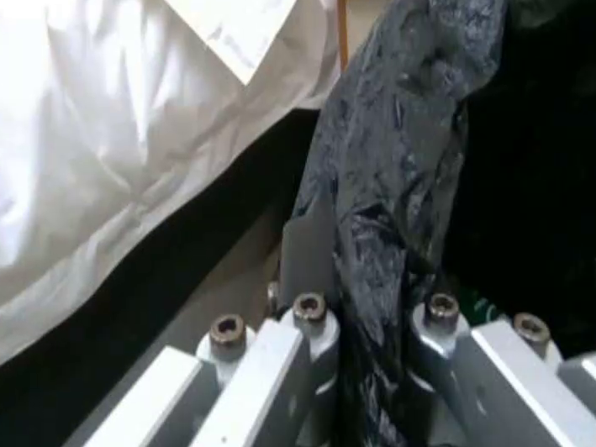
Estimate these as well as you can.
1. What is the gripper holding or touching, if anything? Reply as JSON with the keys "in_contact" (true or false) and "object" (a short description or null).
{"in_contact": true, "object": "shiny, crinkled black plastic"}
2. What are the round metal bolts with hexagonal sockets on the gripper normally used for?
They are normally used to fasten parts together.
3. Check: the point at <298, 282> nearer than 19 centimetres to camera? Yes or no?
yes
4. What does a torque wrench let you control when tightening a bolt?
How much turning force is applied
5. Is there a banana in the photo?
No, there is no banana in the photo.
6. Depth order question: does the point at <121, 332> come after the point at <316, 309> going away from the camera? Yes or no?
yes
7. Taking the point at <136, 432> as the reference, how far behind it is the point at <322, 279> in depth? Answer in cm. Digits only.
4.0
8. the depth at the spot @ <379, 187>? Answer in cm. Digits only.
11.4
